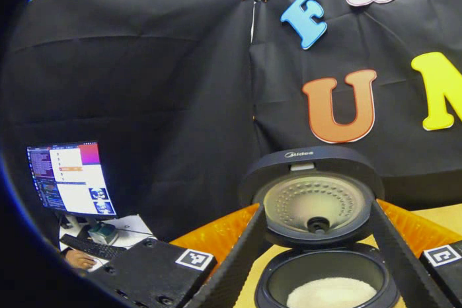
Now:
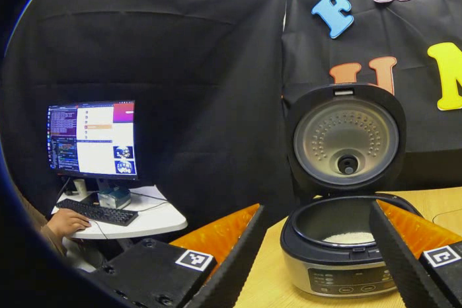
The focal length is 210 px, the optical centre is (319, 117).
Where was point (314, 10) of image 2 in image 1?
[284, 17]
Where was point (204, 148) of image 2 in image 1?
[178, 178]
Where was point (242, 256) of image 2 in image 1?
on the gripper
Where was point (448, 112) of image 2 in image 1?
[435, 131]
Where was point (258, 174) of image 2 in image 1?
[237, 200]
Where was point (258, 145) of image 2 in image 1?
[233, 170]
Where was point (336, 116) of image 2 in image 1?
[301, 185]
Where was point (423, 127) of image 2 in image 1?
[408, 149]
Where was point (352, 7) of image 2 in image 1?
[325, 12]
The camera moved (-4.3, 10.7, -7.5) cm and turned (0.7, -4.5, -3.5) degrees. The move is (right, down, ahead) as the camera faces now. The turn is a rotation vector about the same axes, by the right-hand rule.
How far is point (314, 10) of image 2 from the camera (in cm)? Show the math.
In image 1: (284, 17)
Lens distortion: too large to triangulate
Depth by eye ≈ 104.9 cm
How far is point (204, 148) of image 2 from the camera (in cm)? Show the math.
In image 1: (178, 178)
Lens distortion: too large to triangulate
Depth by eye ≈ 80.1 cm
